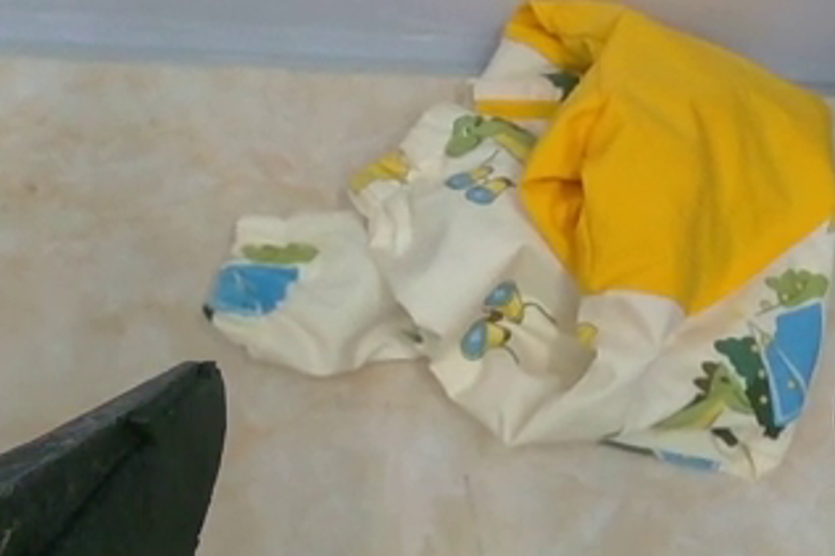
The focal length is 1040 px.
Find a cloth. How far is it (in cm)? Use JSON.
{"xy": [596, 243], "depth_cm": 44.4}
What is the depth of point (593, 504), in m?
0.481
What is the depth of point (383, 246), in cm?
48.7
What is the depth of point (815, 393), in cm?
52.7
